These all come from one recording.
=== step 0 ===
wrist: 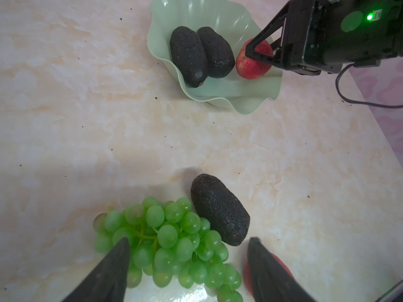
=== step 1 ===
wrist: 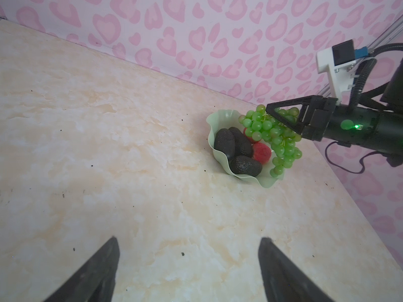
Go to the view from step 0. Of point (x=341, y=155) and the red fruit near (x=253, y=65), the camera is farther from point (x=341, y=155).
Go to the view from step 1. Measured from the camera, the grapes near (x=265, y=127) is 14.4 inches away.
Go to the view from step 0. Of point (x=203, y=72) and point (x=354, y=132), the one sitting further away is point (x=354, y=132).
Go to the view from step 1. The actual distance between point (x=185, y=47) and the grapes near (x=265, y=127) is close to 15.2 inches.
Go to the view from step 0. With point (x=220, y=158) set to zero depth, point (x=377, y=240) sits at 3.1 inches.
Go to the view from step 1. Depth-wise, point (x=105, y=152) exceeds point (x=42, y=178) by 2.8 inches.
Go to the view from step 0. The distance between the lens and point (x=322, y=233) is 11.8 inches.
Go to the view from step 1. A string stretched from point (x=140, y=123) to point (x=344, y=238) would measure 24.4 inches.
